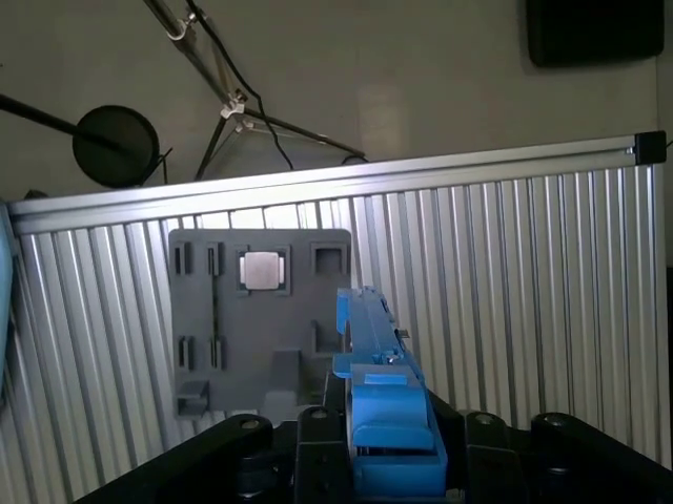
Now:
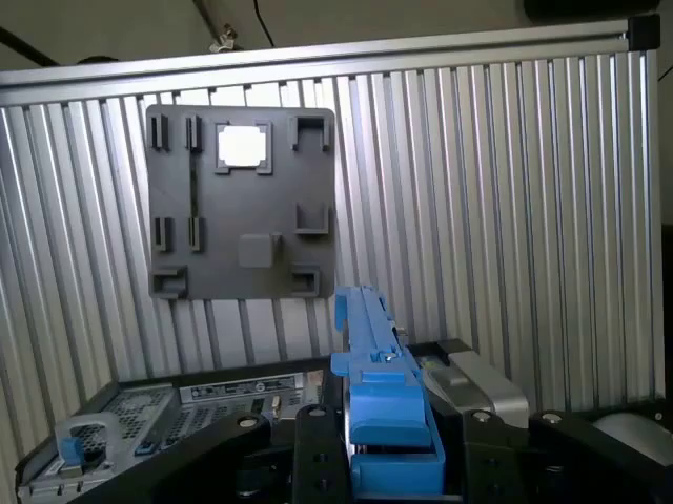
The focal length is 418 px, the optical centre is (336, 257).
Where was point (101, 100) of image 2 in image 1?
[125, 225]
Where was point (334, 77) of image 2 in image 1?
[351, 197]
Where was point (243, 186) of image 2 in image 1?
[262, 307]
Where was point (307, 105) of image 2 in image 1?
[324, 226]
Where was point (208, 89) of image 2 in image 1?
[228, 212]
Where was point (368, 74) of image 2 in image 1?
[383, 193]
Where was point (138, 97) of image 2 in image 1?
[160, 221]
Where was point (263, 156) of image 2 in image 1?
[282, 279]
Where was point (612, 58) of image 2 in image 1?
[620, 172]
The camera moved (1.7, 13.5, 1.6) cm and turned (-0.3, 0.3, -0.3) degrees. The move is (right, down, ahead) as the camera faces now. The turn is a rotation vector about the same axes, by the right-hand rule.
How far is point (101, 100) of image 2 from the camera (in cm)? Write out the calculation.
Same point in image 1: (125, 225)
Lens distortion: small
Corrected for the turn = (125, 225) rotated by (0.3, -0.3, 0.3) degrees = (122, 222)
Disparity in y = 222 - 100 = 122 px
Pixels from centre = 222 - 257 = -35 px
Depth = (focal length * move down - pixels from centre * move ahead) / disparity = (418 * 13.5 - (-35) * 1.6) / 122 = (5643 - (-56)) / 122 = 5699 / 122 = 46.7 cm
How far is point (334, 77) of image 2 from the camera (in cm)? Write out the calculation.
Same point in image 1: (351, 197)
Lens distortion: small
Corrected for the turn = (351, 197) rotated by (0.3, -0.3, 0.3) degrees = (349, 195)
Disparity in y = 195 - 77 = 118 px
Pixels from centre = 195 - 257 = -62 px
Depth = (focal length * move down - pixels from centre * move ahead) / disparity = (418 * 13.5 - (-62) * 1.6) / 118 = (5643 - (-99.2)) / 118 = 5742.2 / 118 = 48.7 cm
